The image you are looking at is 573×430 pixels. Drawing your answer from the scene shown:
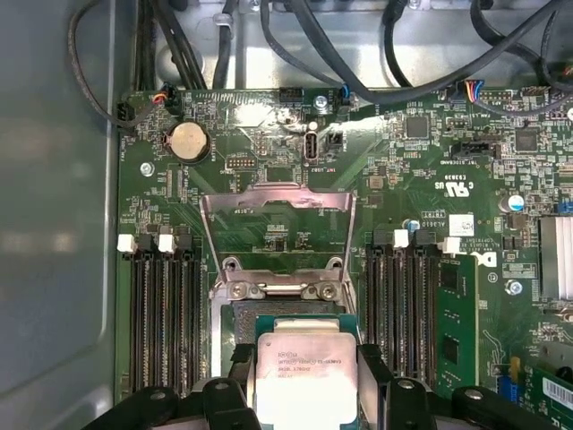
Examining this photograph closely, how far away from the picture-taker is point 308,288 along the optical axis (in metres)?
0.184

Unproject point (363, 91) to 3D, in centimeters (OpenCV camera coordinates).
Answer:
(3.9, -6.1, 17.1)

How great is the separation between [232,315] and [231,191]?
66 millimetres

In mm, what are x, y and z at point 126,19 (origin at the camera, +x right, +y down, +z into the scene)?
(-91, -115, 202)

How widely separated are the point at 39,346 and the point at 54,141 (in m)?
0.082

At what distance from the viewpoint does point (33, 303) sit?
0.134 metres

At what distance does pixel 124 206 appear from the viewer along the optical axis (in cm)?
19.3

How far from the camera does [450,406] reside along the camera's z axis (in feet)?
0.350

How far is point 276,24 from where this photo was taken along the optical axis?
209 millimetres

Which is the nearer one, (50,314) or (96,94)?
(50,314)

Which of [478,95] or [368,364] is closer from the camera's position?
[368,364]

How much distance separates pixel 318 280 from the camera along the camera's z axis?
18.4cm

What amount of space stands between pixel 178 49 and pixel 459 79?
0.512 feet

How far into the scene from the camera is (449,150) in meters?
0.189

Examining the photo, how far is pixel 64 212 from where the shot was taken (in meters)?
0.153

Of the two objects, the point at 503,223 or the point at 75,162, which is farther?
the point at 503,223

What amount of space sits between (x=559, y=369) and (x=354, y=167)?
12.8cm

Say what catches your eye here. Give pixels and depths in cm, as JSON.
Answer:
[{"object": "circuit board", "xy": [403, 179], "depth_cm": 18.9}, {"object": "cpu", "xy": [300, 376], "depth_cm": 14.9}]
